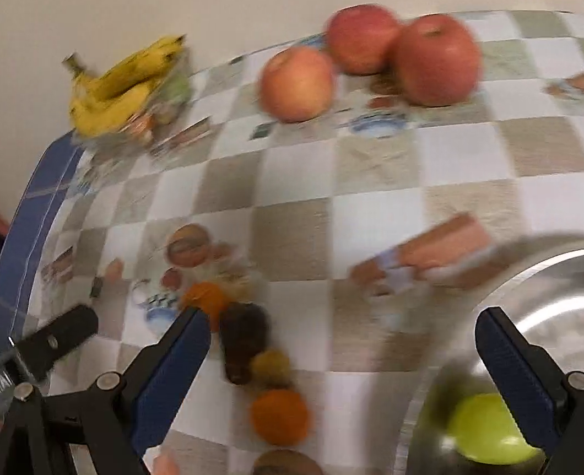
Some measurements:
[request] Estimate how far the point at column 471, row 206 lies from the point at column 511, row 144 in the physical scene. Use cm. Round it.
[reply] 7
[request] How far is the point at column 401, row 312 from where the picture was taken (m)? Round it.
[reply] 0.20
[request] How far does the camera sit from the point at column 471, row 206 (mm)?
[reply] 197
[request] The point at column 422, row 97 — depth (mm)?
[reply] 241
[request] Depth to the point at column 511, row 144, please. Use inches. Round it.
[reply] 8
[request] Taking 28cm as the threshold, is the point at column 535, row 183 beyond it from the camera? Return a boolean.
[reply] False
